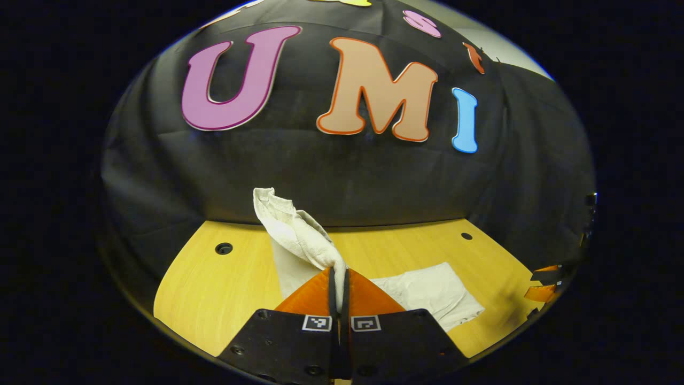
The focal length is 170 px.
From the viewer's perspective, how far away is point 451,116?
0.396 meters

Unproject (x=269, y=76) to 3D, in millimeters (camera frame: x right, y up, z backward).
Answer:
(-149, 281, -249)

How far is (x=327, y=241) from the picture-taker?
0.158 m

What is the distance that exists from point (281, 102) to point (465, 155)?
0.598 meters

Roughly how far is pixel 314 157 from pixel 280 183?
116mm

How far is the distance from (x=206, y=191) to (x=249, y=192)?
13.9cm

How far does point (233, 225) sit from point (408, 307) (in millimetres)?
550

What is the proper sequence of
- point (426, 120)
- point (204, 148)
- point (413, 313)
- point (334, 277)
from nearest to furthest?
point (413, 313), point (334, 277), point (204, 148), point (426, 120)

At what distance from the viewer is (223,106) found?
0.260 meters

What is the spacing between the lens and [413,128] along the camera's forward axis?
1.285 feet

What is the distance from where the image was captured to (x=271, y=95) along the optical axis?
28.0 centimetres

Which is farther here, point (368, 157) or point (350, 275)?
point (368, 157)

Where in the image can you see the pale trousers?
[427,291]

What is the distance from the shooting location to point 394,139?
1.317 feet

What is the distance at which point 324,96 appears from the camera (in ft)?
1.008

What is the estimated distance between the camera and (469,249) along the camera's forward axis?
446 millimetres

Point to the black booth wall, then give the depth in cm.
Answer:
(320, 171), 41.6 cm

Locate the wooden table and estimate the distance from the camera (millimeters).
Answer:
(214, 289), 237 millimeters

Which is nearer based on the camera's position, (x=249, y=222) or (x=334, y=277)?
(x=334, y=277)

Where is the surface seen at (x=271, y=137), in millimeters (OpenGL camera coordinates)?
(-156, 148, -338)
